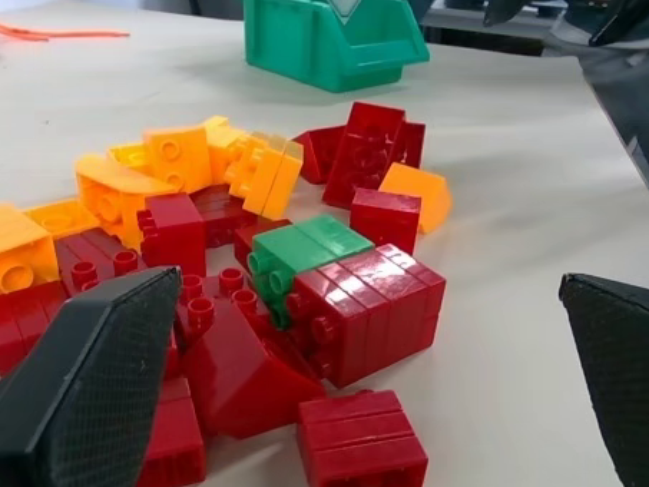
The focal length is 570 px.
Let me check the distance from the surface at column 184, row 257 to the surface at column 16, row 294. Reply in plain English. The actual distance between the surface at column 184, row 257 and the surface at column 16, row 294 is close to 6.2 centimeters.
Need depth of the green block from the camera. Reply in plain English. The z-distance from the camera to the green block is 21.0 centimeters.
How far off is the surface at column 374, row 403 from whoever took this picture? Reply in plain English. The range from the camera to the surface at column 374, row 403 is 17.4 centimeters.
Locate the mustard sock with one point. I can't answer that: there isn't a mustard sock in the photo.
